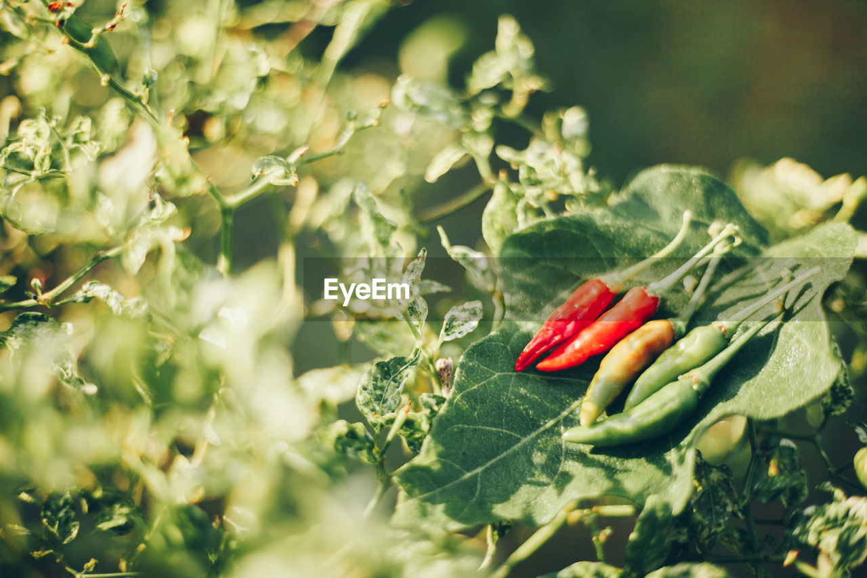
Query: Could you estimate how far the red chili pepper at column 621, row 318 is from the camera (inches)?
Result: 6.5
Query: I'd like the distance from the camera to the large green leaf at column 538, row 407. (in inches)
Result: 6.3
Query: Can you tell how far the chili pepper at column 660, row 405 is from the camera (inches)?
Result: 5.8
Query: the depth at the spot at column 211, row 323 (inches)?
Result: 6.9
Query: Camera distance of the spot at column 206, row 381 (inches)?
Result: 6.9
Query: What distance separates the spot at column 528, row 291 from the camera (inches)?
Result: 7.1
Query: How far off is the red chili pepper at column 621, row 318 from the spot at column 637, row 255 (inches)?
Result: 0.9
